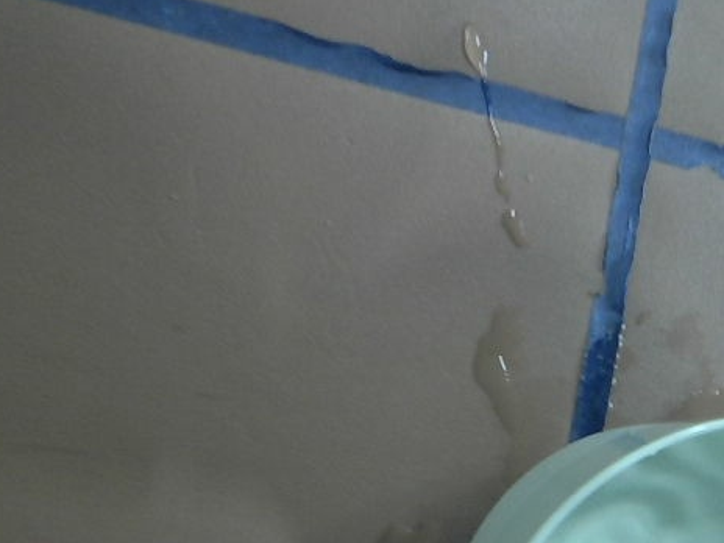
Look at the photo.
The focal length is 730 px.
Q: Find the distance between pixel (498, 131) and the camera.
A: 20.2 cm.
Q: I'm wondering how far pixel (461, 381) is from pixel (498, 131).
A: 7.0 cm.
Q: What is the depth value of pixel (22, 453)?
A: 18.1 cm.
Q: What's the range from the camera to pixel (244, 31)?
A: 19.1 cm.
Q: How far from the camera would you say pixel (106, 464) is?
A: 18.4 cm.
